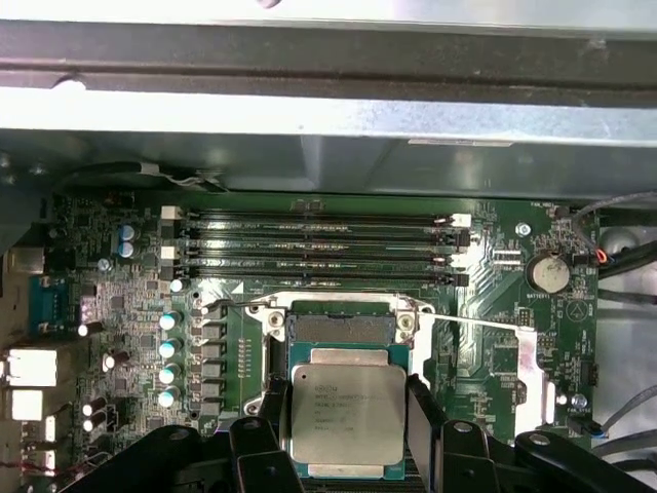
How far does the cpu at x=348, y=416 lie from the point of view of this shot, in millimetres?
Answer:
148 mm
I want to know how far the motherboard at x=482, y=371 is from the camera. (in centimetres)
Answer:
22.6 cm
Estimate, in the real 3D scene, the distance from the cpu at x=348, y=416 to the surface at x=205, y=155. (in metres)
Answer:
0.116 m
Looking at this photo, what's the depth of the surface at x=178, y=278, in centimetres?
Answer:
21.1 cm
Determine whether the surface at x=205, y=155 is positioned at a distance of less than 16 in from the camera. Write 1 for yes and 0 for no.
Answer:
1
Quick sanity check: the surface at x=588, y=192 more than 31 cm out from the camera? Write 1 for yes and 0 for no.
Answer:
0
